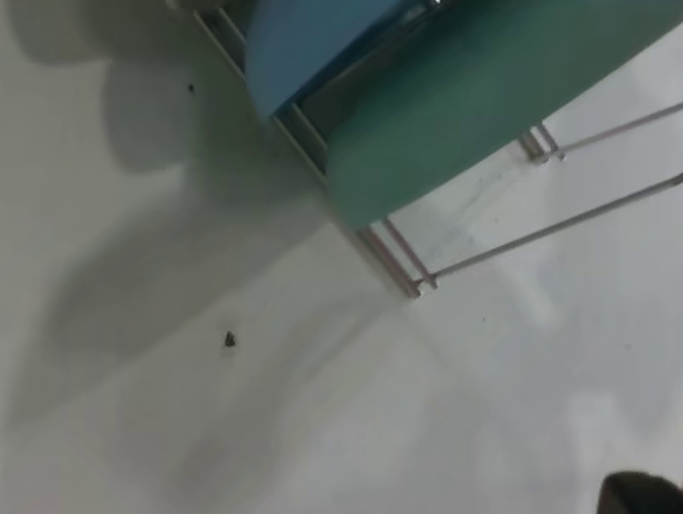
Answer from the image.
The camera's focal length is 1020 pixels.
Prompt: What's the camera's distance to the spot at (242, 108)?
Response: roughly 314 millimeters

Prompt: What is the distance between the camera and the spot at (682, 367)?
Response: roughly 403 millimeters

Prompt: What is the distance between the camera and the spot at (344, 10)?
Response: roughly 207 millimeters

Prompt: Tell me the distance between the camera and the spot at (531, 390).
Response: roughly 358 millimeters

Prompt: what is distance of the spot at (29, 316) to the camera
Response: roughly 263 millimeters

Prompt: Distance from camera to the spot at (425, 24): does it exceed 300 millimeters? (Y/N)
Response: N

Prompt: How far do you reckon the spot at (29, 316) is from the spot at (425, 24)?
Response: roughly 123 millimeters

